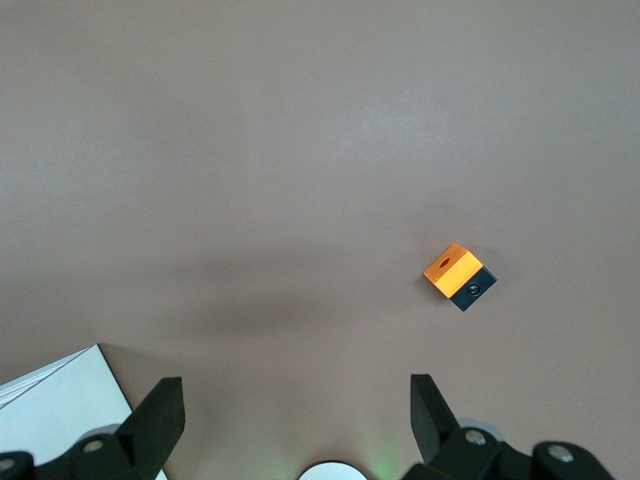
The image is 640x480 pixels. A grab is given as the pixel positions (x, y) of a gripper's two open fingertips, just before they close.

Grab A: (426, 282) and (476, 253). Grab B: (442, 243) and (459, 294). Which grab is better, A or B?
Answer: A

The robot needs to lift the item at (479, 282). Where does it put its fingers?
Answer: [[439, 296], [482, 261]]

